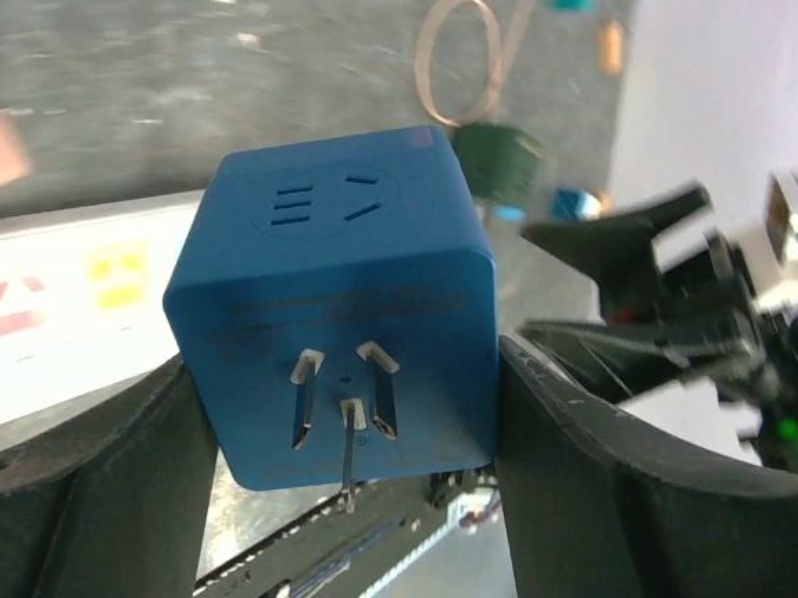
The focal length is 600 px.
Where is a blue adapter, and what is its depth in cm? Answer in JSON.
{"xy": [329, 296], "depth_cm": 10.7}
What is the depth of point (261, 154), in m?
0.149
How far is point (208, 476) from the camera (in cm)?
12.5
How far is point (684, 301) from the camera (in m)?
0.375
